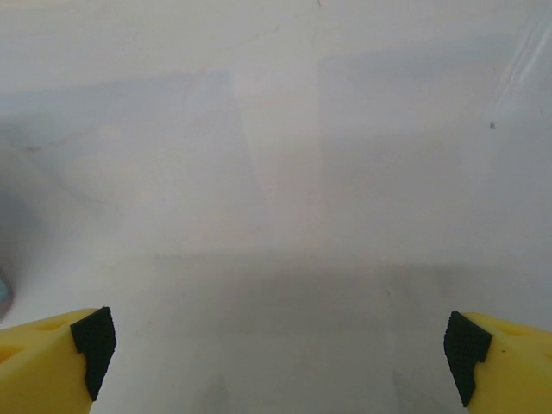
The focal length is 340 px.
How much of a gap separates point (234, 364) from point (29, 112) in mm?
245

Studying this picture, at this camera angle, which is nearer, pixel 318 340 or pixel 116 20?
pixel 318 340

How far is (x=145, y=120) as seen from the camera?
23.0 cm

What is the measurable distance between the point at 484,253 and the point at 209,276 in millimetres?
124

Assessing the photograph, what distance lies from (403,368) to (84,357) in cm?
10.8

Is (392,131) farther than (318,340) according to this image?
Yes

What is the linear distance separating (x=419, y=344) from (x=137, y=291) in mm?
125

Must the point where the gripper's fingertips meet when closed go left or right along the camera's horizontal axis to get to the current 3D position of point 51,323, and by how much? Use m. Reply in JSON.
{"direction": "left", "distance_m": 0.056}

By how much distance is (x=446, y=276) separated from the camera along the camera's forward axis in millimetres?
144

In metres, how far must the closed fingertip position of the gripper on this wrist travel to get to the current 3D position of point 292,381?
0.05

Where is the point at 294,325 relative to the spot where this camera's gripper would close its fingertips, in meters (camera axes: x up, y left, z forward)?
(-0.016, -0.007, 0.047)

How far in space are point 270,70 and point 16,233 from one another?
0.19 metres

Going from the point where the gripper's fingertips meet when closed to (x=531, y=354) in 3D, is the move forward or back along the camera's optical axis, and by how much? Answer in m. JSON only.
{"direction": "back", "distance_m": 0.026}

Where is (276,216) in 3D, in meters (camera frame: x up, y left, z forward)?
(-0.005, -0.002, 0.172)

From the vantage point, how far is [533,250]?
14.5cm

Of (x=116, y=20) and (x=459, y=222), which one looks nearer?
(x=459, y=222)

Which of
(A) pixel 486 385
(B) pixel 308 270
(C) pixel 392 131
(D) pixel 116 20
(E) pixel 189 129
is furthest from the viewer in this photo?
(D) pixel 116 20

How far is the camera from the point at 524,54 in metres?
0.22

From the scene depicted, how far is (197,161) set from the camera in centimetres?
20.1

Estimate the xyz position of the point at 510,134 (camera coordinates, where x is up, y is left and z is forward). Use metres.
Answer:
(0.039, -0.130, 0.183)

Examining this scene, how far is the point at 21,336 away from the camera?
0.07 metres

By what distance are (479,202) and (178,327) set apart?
0.498 feet

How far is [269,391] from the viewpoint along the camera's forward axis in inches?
5.03

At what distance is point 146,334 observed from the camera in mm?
146

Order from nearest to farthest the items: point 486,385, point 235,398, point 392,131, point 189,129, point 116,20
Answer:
point 486,385 → point 235,398 → point 392,131 → point 189,129 → point 116,20

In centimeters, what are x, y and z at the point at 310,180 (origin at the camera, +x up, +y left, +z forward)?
(1.3, -2.0, 18.2)

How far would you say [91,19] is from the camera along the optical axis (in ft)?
1.08
